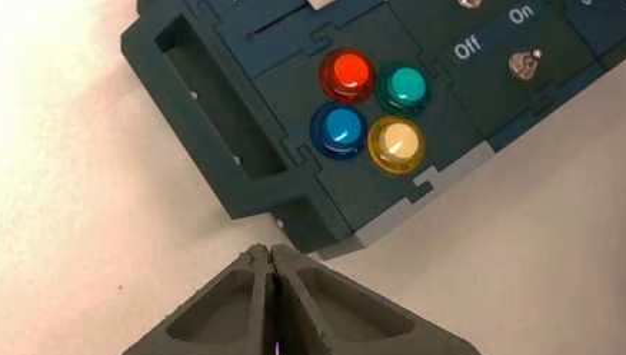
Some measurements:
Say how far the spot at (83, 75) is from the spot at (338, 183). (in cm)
19.3 cm
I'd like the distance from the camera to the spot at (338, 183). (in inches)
13.4 in
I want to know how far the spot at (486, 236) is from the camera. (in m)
0.456 m
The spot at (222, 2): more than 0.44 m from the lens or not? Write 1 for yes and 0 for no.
0
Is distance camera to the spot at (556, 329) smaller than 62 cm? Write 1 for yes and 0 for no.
1
